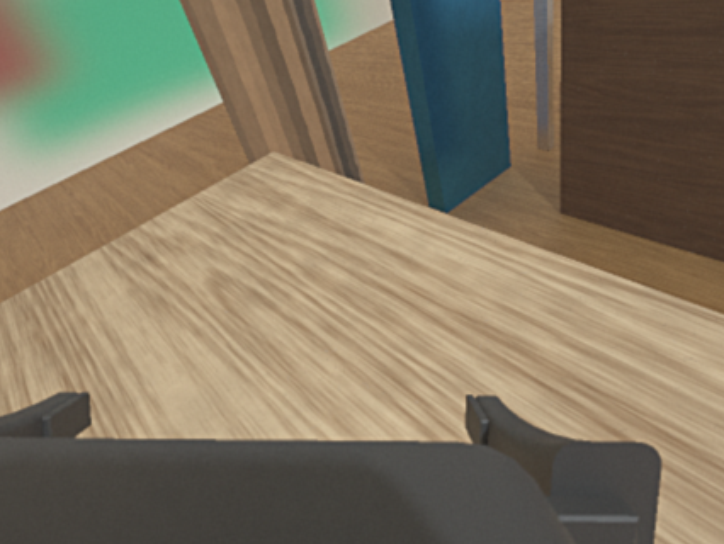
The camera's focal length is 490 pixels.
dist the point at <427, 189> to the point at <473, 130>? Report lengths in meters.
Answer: 0.31 metres
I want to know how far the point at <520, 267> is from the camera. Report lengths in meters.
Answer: 0.45 metres
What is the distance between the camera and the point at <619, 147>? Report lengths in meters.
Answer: 1.64 metres
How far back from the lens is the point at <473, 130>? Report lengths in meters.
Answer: 2.11 metres
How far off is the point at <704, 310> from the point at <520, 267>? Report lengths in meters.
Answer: 0.14 metres
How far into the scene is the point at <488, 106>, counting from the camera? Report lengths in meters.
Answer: 2.12 metres
